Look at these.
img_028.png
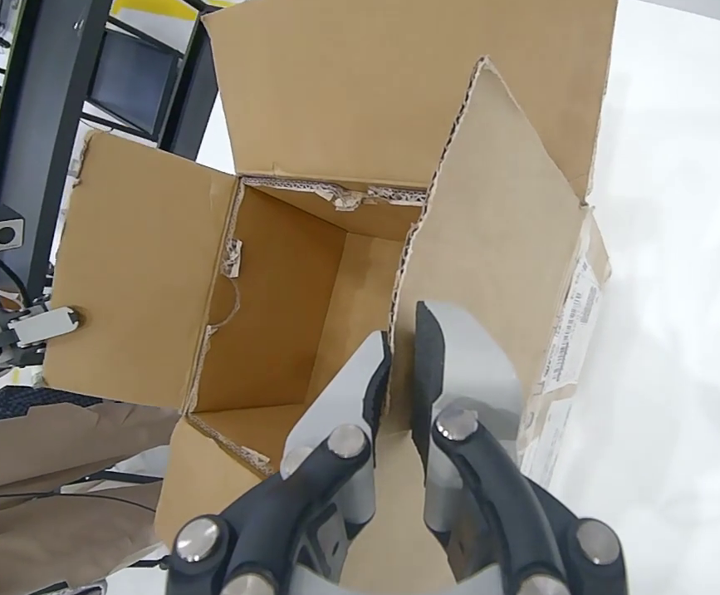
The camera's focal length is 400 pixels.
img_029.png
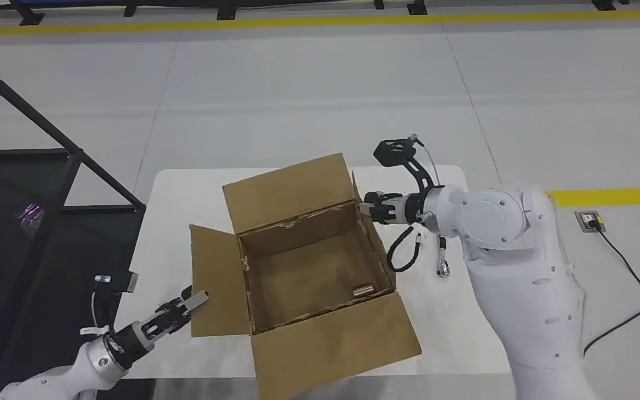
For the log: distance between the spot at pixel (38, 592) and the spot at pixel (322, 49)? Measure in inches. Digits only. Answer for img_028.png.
40.2
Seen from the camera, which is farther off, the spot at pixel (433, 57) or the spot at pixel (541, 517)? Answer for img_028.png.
spot at pixel (433, 57)
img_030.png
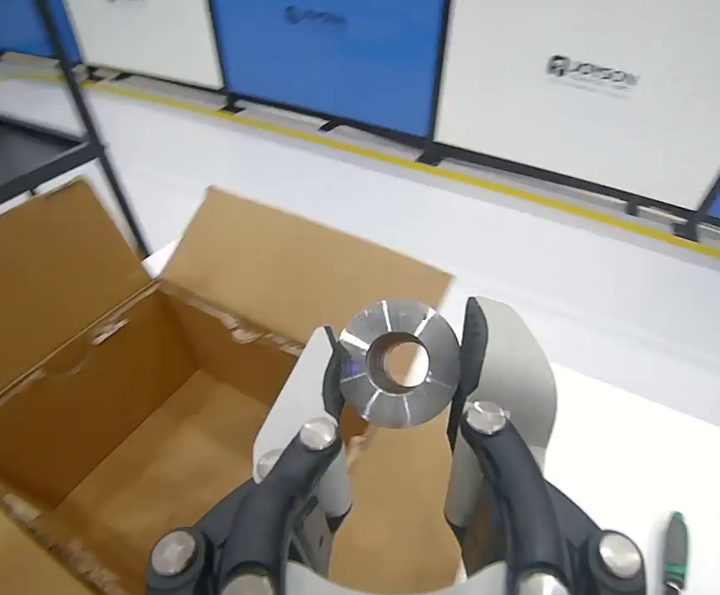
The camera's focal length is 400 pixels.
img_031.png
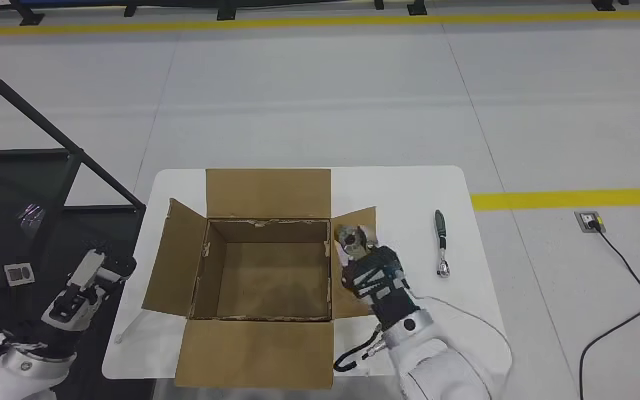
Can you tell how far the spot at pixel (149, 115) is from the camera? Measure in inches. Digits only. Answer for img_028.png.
69.4
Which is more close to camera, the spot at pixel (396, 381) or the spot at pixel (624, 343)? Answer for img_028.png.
spot at pixel (396, 381)
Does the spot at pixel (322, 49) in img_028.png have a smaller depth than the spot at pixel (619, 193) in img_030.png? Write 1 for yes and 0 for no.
1
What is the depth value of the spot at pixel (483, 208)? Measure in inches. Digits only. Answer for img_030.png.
81.3
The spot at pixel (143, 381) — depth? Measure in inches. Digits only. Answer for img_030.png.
19.4
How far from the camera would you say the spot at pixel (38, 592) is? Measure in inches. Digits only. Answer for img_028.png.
29.3
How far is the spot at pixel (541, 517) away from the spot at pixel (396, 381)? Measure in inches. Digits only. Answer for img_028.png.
2.4
